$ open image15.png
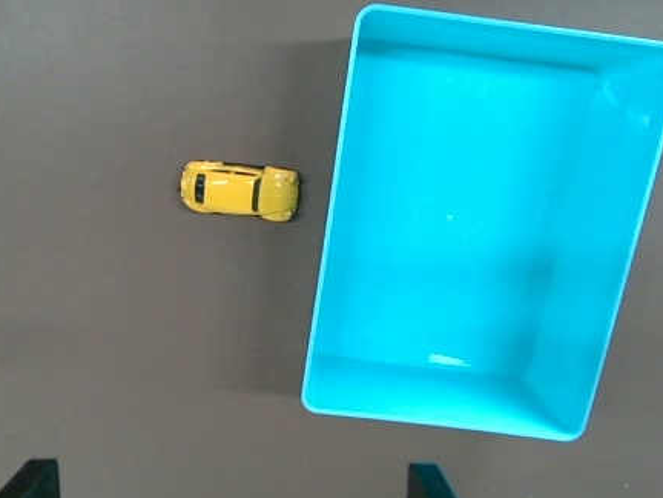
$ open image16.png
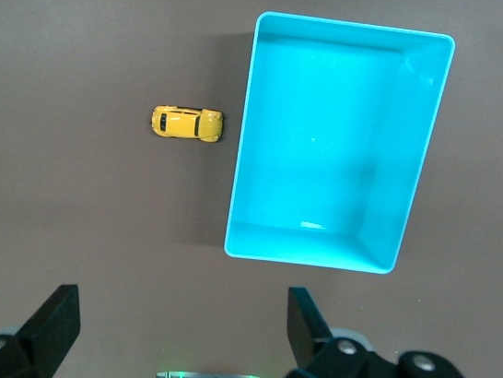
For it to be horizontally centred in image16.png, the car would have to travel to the right.
